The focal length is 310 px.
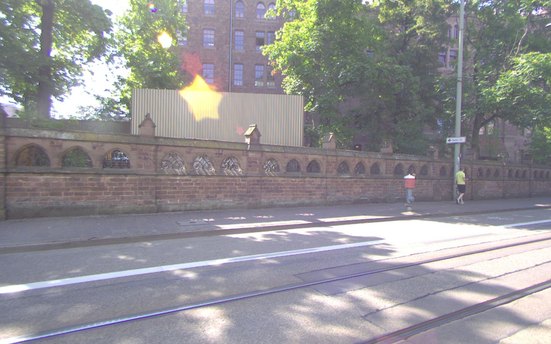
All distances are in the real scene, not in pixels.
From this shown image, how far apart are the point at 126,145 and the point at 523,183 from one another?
24632mm

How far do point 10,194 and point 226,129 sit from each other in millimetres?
7657

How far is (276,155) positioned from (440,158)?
33.2 ft

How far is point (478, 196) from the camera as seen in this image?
18376 millimetres

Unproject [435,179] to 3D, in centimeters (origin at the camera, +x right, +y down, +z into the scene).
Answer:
(836, 40, 1655)

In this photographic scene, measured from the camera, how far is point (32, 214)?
7819 mm

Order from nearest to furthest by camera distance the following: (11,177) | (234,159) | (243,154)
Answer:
1. (11,177)
2. (243,154)
3. (234,159)

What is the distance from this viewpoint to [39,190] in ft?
26.0

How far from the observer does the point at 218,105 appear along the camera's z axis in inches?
528

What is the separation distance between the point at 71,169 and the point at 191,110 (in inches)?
232

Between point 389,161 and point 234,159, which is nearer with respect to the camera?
point 234,159

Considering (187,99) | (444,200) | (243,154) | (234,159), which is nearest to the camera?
(243,154)

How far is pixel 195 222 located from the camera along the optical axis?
808 cm

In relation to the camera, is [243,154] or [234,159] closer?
[243,154]

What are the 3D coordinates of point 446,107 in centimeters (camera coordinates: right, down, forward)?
(1201, -435, 2222)

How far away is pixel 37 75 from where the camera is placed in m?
10.8

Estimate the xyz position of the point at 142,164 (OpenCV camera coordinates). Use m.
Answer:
(-3.90, -0.22, 9.07)

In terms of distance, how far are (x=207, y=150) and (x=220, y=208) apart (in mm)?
1865

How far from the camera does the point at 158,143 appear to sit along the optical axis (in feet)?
30.6

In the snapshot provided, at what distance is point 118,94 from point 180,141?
1700cm

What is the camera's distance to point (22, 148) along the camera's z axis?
29.2ft

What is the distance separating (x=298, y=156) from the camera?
39.2 feet

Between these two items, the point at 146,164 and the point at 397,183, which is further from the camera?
the point at 397,183
